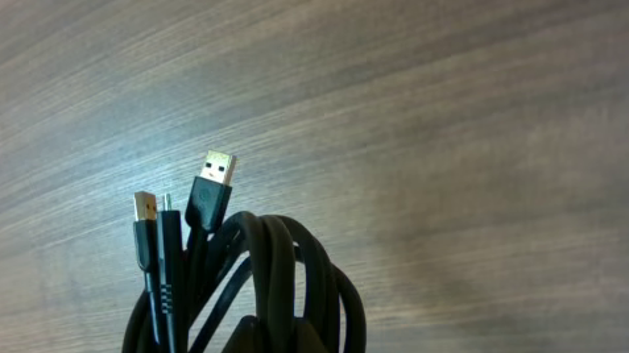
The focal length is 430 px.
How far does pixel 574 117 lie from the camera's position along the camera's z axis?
9.43 inches

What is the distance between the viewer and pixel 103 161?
1.112 ft

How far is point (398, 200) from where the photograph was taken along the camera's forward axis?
0.870 feet

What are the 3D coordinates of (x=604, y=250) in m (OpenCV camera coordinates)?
(0.149, 0.039, 0.233)

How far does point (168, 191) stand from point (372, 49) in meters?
0.179

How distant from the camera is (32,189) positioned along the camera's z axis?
36.3cm

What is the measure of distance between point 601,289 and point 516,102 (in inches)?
4.23

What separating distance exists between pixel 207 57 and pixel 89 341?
0.822 ft

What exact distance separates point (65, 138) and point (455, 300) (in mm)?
331

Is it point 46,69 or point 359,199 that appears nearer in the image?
point 359,199

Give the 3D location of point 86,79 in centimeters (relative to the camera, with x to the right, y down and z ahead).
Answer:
(-19.4, -8.3, 34.8)

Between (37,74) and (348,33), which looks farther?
(37,74)

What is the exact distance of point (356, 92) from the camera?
0.907ft

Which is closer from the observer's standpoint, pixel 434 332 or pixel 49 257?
pixel 434 332

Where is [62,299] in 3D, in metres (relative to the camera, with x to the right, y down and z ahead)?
(-0.216, 0.106, 0.346)

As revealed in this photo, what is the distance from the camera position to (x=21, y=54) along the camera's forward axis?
1.230 feet

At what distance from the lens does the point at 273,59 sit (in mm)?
295

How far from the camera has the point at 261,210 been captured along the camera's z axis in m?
0.292

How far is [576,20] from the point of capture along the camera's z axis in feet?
0.792

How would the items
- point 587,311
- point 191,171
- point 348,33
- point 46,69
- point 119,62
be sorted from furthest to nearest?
point 46,69
point 119,62
point 191,171
point 348,33
point 587,311

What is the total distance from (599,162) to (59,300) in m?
0.400

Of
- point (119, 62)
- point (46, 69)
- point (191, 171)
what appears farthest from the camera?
point (46, 69)

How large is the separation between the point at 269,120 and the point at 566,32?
7.05 inches
